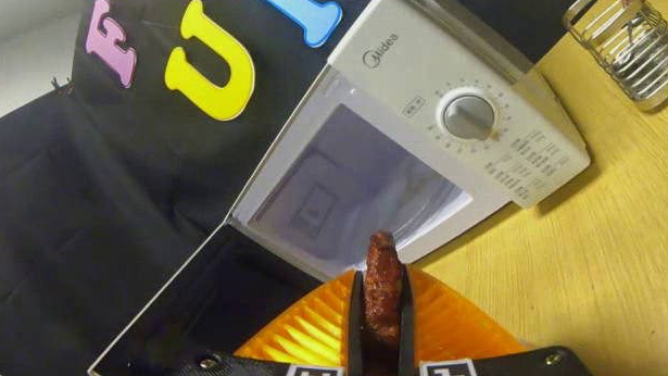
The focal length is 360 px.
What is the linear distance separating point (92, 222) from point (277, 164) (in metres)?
1.000

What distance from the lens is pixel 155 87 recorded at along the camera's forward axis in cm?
96.2

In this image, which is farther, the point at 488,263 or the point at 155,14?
the point at 155,14

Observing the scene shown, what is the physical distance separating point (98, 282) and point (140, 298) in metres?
0.149

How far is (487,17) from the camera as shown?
0.519m

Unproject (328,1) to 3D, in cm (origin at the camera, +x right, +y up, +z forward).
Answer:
(-2.1, 41.8, 61.5)

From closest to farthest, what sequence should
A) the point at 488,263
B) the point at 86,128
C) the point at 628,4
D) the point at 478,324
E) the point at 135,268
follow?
the point at 478,324
the point at 628,4
the point at 488,263
the point at 135,268
the point at 86,128

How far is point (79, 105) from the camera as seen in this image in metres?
1.168

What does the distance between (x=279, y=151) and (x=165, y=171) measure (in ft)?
3.076

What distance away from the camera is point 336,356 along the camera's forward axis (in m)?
0.088

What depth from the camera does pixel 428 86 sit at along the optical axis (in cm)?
23.8

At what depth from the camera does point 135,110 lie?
1.062 meters

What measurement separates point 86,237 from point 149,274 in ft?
0.829

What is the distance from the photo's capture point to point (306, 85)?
75.6 cm

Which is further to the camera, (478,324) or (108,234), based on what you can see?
(108,234)

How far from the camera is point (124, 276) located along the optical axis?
948mm

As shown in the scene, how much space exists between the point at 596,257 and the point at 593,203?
5.6 centimetres

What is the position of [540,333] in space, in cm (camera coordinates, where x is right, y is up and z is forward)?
(12.5, -11.5, 18.5)

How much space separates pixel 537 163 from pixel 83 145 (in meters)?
1.411

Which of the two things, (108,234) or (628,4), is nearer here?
(628,4)

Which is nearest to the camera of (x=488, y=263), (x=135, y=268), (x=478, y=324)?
(x=478, y=324)

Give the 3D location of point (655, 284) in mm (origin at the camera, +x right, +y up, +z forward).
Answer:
(167, -72, 127)

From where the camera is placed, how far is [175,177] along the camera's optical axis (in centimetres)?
112.4
